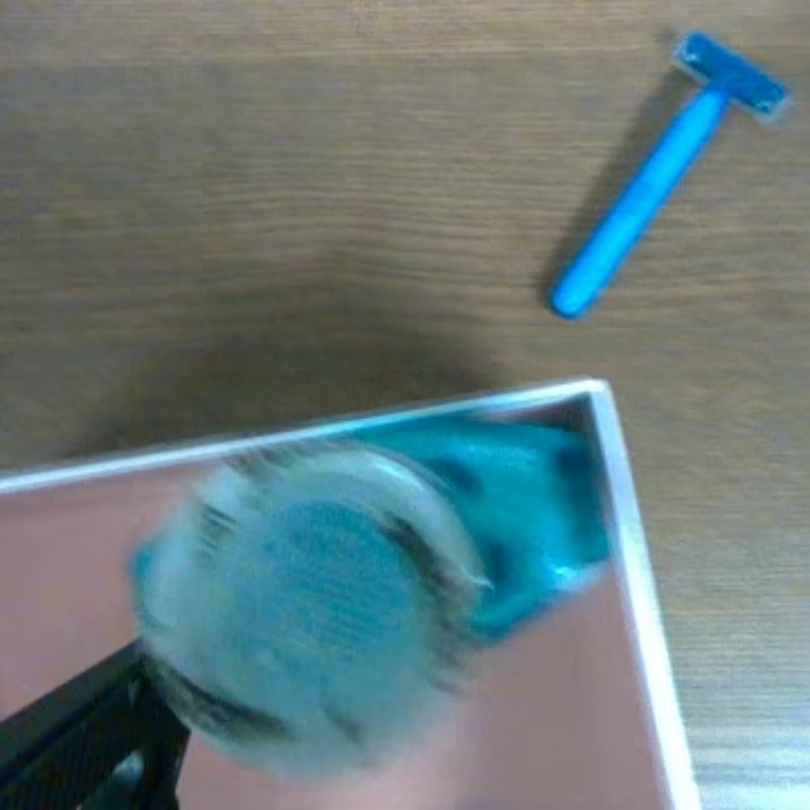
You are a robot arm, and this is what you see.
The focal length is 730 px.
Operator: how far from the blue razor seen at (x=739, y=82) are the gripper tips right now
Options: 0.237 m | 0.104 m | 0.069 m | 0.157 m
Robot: 0.237 m
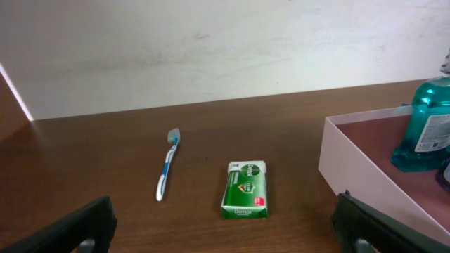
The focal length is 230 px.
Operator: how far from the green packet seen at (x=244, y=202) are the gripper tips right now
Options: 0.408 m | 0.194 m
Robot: 0.194 m
